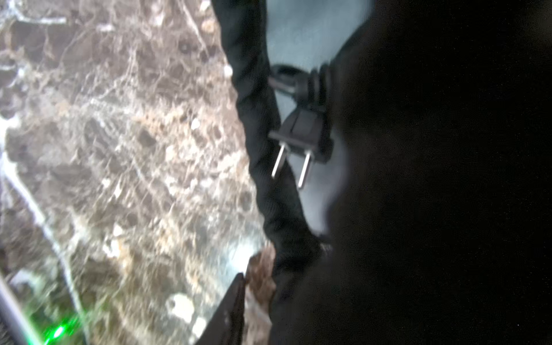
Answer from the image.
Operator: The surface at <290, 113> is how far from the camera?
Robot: About 10.1 cm
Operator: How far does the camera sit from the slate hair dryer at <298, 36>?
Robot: About 10.9 cm
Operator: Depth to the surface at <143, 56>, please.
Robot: About 12.1 cm
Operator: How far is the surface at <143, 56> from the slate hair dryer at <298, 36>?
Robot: About 9.7 cm
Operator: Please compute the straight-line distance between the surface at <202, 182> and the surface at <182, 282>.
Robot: About 5.3 cm
